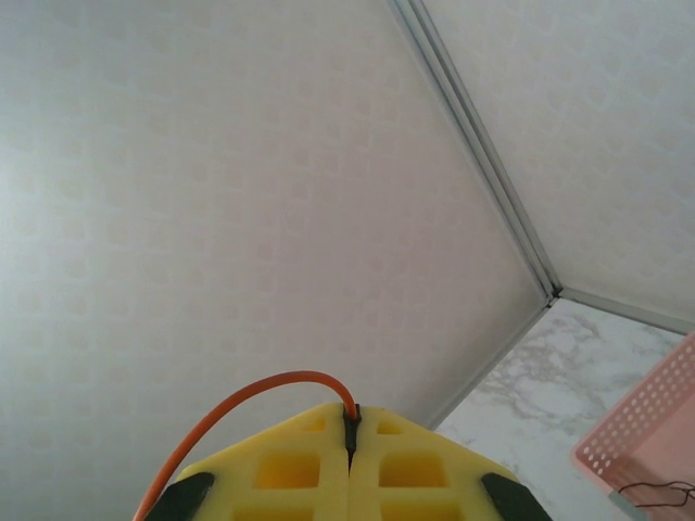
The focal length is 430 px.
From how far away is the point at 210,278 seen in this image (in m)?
0.624

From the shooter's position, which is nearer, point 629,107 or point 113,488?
point 629,107

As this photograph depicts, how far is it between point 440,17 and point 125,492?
2.831 feet

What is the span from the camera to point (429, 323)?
816 mm

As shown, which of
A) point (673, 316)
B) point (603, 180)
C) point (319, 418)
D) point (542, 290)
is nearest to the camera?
point (319, 418)

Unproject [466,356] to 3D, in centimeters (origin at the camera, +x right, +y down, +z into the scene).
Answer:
(23.9, 18.7, 86.1)

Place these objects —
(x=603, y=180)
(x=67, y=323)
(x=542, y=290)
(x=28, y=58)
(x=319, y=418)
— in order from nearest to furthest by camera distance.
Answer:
(x=319, y=418) < (x=28, y=58) < (x=67, y=323) < (x=603, y=180) < (x=542, y=290)

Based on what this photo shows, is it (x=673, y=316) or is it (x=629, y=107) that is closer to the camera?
(x=629, y=107)

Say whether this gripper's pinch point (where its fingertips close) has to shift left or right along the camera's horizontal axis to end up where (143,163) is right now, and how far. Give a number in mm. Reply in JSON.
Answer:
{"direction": "left", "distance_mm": 267}

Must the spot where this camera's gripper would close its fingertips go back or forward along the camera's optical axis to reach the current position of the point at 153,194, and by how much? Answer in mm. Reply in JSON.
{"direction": "forward", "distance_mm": 477}

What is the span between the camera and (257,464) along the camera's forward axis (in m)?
0.068

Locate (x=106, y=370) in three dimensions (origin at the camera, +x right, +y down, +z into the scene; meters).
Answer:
(-0.336, 0.149, 0.594)

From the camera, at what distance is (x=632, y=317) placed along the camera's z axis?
0.728 metres

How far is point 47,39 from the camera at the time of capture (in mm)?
492

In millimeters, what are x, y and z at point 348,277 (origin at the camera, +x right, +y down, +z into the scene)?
(1, 23, 723)

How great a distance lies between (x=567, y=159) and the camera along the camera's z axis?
636 mm

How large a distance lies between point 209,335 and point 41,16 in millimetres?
443

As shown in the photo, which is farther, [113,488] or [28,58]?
[113,488]

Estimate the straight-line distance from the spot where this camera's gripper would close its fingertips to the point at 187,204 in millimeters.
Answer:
557

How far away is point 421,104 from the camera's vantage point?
72.0 centimetres

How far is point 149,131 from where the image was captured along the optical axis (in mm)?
554

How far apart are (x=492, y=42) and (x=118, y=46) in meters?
0.491

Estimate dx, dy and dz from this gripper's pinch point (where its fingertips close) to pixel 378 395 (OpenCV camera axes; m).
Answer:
(0.057, 0.210, 0.702)

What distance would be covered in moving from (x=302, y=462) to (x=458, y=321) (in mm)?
810

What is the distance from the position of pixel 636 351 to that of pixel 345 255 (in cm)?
48.9

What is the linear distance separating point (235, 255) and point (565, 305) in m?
0.631

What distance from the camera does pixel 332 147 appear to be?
668 mm
